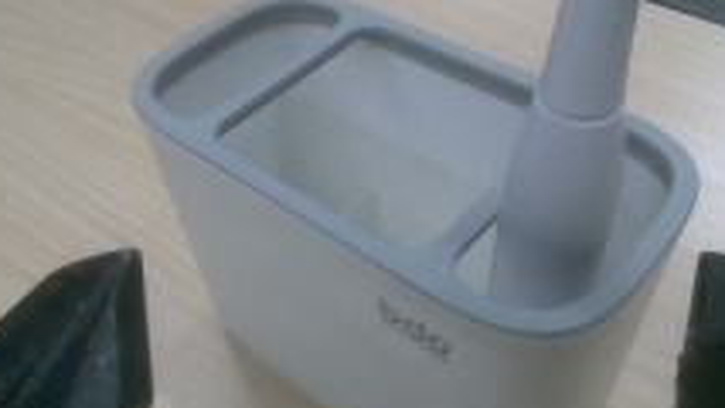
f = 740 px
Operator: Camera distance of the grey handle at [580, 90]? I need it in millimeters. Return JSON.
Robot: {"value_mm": 132}
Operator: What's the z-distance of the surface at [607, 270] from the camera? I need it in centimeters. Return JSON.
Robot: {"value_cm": 17.2}
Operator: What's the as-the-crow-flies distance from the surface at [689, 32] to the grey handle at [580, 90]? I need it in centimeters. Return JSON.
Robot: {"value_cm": 32.4}
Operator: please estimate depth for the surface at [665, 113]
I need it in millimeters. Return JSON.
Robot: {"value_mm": 369}
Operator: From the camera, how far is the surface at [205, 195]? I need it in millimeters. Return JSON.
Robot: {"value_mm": 206}
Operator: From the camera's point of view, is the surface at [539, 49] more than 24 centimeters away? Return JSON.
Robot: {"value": true}
